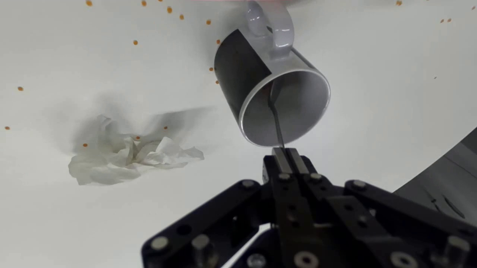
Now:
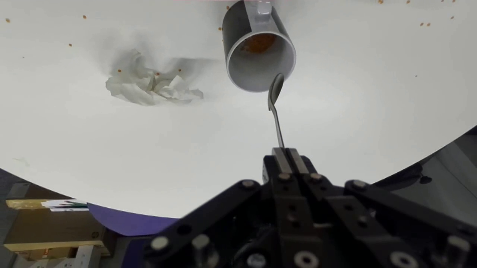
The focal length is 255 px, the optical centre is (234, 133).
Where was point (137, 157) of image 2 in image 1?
[127, 235]
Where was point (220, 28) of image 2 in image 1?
[211, 68]
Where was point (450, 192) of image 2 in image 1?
[445, 174]
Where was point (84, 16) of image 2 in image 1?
[20, 88]
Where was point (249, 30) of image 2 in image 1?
[268, 72]
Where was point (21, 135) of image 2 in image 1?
out of view
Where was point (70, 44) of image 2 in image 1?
[7, 127]
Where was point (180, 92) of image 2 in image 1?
[173, 156]
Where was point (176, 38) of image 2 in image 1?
[156, 91]
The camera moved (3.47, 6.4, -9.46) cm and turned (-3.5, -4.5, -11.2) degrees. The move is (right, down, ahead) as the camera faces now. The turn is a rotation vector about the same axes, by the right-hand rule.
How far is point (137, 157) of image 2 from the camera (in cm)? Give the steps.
In image 1: (127, 235)
Lens distortion: small
With the camera's turn undone = (127, 235) rotated by (3.5, 4.5, 11.2) degrees = (136, 195)
Parallax in y = 195 - 157 = 38 px
Pixels from centre = 195 - 133 = 62 px
Depth = (focal length × move down - pixels from centre × move ahead) / parallax = (255 × 6.4 - 62 × (-9.46)) / 38 = (1632 - (-586.52)) / 38 = 2218.52 / 38 = 58.4 cm
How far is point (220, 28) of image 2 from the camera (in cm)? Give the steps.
In image 1: (211, 68)
Lens distortion: small
With the camera's turn undone = (211, 68) rotated by (3.5, 4.5, 11.2) degrees = (246, 50)
Parallax in x = 246 - 220 = 26 px
Pixels from centre = 246 - 234 = 12 px
Depth = (focal length × move right - pixels from centre × move ahead) / parallax = (255 × 3.47 - 12 × (-9.46)) / 26 = (884.85 - (-113.52)) / 26 = 998.37 / 26 = 38.4 cm
